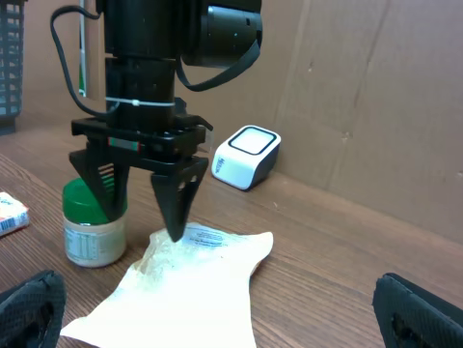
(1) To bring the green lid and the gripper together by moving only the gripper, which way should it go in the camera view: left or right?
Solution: left
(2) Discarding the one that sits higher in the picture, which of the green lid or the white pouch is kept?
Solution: the white pouch
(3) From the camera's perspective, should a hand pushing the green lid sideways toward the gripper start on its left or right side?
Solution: left
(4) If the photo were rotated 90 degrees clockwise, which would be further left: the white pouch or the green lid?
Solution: the white pouch
